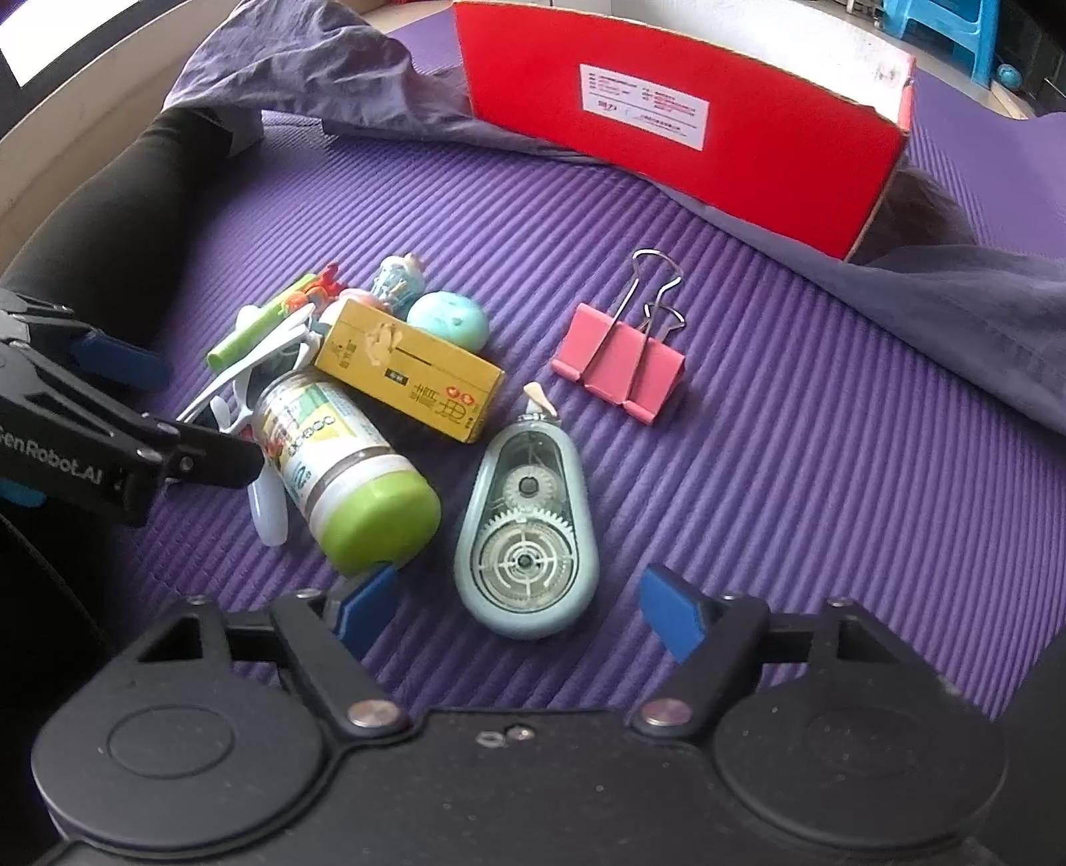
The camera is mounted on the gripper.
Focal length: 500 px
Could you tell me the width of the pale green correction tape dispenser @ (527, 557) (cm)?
roughly 5 cm
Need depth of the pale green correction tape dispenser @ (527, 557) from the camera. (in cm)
It's about 17 cm away.
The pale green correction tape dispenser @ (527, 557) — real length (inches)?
I'd put the pale green correction tape dispenser @ (527, 557) at 3 in.
